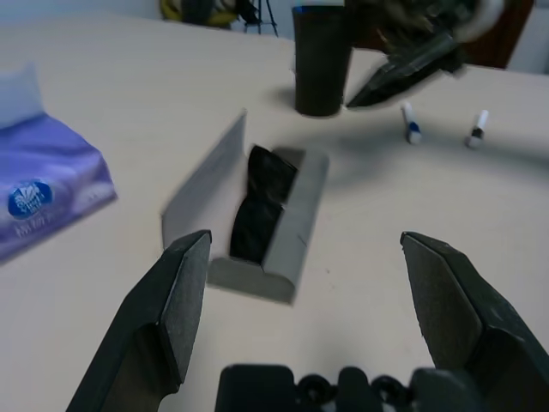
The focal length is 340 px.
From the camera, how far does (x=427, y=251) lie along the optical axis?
0.332ft

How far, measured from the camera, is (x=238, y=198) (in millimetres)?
281

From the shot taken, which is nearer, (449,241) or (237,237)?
(237,237)

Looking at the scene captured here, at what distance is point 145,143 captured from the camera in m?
0.356

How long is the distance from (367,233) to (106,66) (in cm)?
54.8

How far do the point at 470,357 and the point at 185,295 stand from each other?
7.2cm

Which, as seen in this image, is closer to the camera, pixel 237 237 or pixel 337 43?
pixel 237 237

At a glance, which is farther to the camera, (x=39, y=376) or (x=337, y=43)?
(x=337, y=43)

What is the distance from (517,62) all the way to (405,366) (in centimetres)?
221.3

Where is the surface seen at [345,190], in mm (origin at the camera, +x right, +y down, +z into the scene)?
(61, -16, 295)

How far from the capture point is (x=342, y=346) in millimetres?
180

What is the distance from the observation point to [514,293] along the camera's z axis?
0.208 m

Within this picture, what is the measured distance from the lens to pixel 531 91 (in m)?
0.500

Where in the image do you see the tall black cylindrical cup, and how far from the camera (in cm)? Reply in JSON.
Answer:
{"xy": [321, 60], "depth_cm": 36.7}

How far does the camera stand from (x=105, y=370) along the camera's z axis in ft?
0.211

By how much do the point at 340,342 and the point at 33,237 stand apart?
0.700 ft

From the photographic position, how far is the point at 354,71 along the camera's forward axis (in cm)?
57.0

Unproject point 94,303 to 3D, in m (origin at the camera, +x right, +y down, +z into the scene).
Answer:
(-0.108, 0.057, 0.200)
